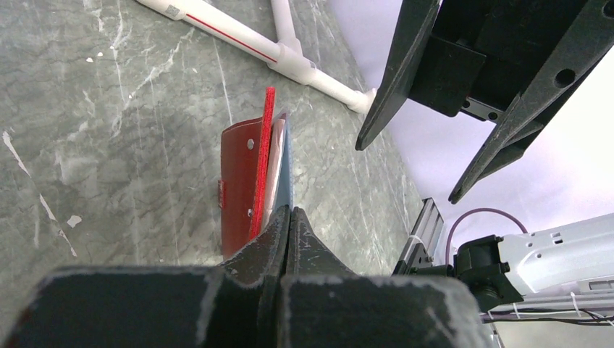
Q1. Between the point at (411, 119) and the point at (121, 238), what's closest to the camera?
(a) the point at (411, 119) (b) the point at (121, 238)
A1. (b)

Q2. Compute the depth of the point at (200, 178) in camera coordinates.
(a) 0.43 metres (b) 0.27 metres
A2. (b)

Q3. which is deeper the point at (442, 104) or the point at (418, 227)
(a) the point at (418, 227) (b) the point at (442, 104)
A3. (a)

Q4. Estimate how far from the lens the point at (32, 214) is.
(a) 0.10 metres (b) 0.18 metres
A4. (b)

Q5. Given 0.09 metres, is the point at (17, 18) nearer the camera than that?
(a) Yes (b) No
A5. (b)

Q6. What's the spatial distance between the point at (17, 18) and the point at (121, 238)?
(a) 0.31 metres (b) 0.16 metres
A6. (b)

